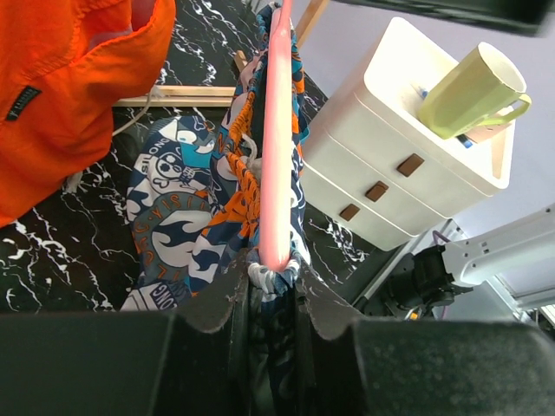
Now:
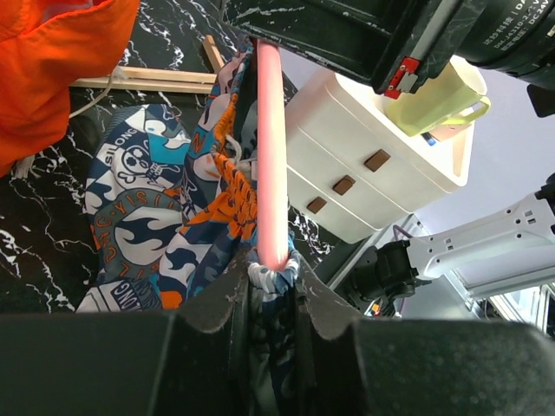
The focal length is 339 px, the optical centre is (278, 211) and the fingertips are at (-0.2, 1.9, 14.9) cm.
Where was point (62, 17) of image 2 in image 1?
[105, 44]
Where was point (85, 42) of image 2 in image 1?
[125, 65]
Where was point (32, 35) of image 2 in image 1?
[80, 62]
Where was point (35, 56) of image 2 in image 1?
[82, 81]
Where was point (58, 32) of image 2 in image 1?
[102, 58]
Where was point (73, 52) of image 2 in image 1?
[115, 75]
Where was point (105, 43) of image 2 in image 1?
[143, 65]
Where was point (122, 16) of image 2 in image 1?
[159, 39]
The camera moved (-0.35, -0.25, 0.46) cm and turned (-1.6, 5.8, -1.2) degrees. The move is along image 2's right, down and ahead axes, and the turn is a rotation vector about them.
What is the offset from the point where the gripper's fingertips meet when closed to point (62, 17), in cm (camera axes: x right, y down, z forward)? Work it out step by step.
Same point in image 1: (105, 44)
Lens distortion: small
Without the rotation = (105, 44) rotated by (1.6, -5.8, 1.2) degrees = (60, 17)
Parallax in x = 60 - 62 = -2 px, too small to triangulate
Estimated depth ~ 23.6 cm
Right of the camera ~ -15.3 cm
Down from the camera ~ -13.7 cm
Offset = (right, down, depth) - fingertips = (-15.3, -13.7, 23.6) - (-0.2, 1.9, 14.9) = (-15.1, -15.6, 8.7) cm
Is that point where the fingertips would close? no
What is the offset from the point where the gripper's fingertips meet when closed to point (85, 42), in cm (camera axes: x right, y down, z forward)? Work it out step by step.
Same point in image 1: (125, 65)
Lens distortion: small
Without the rotation = (125, 65) rotated by (1.6, -5.8, 1.2) degrees = (83, 42)
Parallax in x = 83 - 85 = -2 px, too small to triangulate
Estimated depth ~ 26.8 cm
Right of the camera ~ -15.5 cm
Down from the camera ~ -13.5 cm
Offset = (right, down, depth) - fingertips = (-15.5, -13.5, 26.8) - (-0.2, 1.9, 14.9) = (-15.3, -15.4, 11.9) cm
Is that point where the fingertips would close? no
